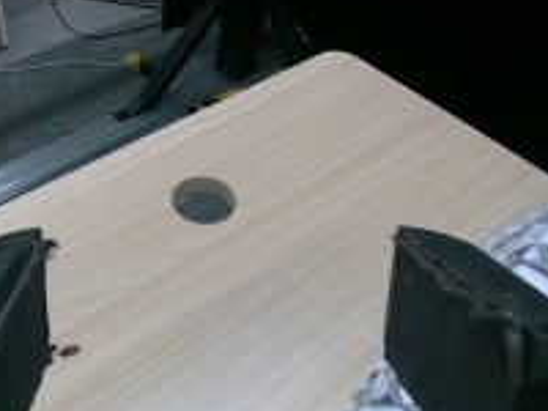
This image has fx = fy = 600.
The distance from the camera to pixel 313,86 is 57.1 centimeters.
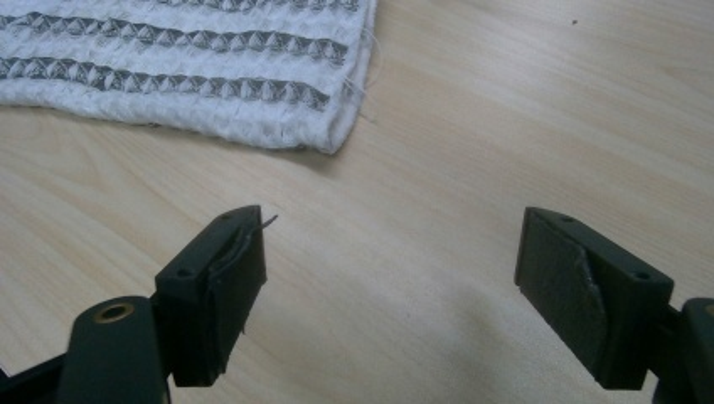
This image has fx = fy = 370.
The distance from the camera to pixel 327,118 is 14.9 centimeters.
